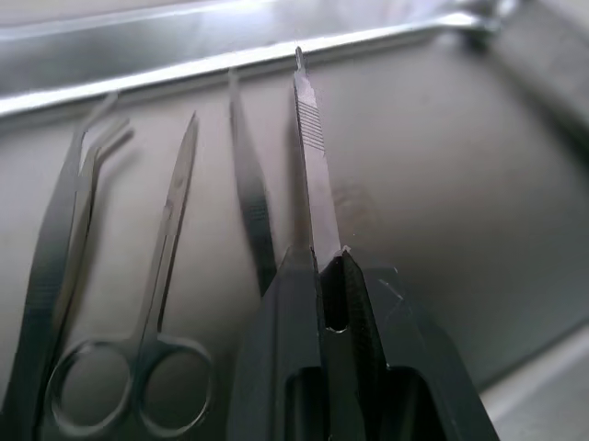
> is the slim scalpel handle seen at [311, 147] behind the spot at [425, 16] depth-wise
Yes or no?
no
> Say the depth of the spot at [102, 301]. Answer in a sentence.
The photo places the spot at [102, 301] at a depth of 11.1 cm.
> Find the difference in distance from the camera, the spot at [317, 160] versus the spot at [131, 368]. Answer in a sentence.
The distance from the camera to the spot at [317, 160] exceeds that to the spot at [131, 368] by 3.7 cm.
> Is the spot at [204, 88] nearer than 10 cm to the camera or not? Yes or no?
no
> Nearer to camera: the spot at [156, 68], or the spot at [497, 46]? Answer in a sentence.
Between the spot at [156, 68] and the spot at [497, 46], the one closer to the camera is the spot at [156, 68].
> For the log: distance between the spot at [156, 68] and the slim scalpel handle seen at [311, 147]? Answer in a sentence.
Taking depth into account, the spot at [156, 68] and the slim scalpel handle seen at [311, 147] are 7.6 cm apart.
